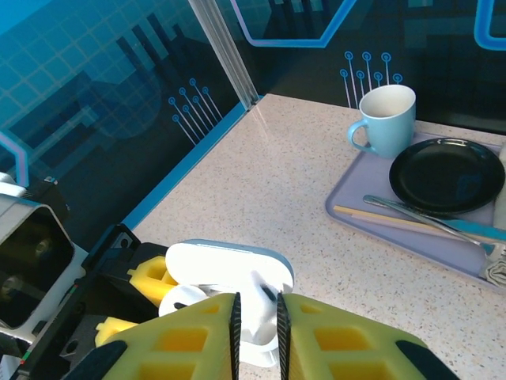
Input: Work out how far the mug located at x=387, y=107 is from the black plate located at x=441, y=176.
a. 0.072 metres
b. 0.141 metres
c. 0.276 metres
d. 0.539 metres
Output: b. 0.141 metres
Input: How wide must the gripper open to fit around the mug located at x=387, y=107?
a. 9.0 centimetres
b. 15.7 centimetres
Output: a. 9.0 centimetres
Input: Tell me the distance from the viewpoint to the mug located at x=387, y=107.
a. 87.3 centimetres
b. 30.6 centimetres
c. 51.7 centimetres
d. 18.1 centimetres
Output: c. 51.7 centimetres
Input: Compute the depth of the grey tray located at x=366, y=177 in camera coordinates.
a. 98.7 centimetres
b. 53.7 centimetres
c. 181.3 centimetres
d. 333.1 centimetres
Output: b. 53.7 centimetres
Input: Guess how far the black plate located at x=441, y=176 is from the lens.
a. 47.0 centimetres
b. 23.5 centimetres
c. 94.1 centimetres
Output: a. 47.0 centimetres
